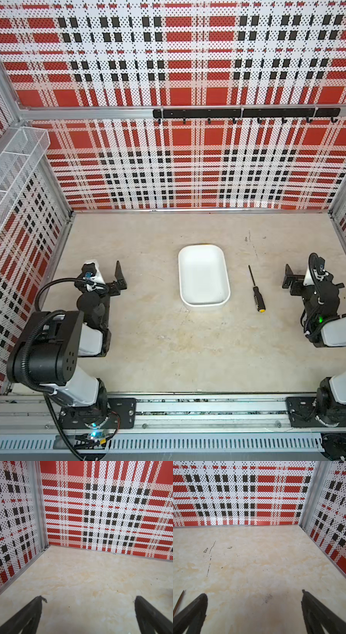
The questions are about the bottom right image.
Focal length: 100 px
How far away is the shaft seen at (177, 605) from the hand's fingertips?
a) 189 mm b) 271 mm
a) 189 mm
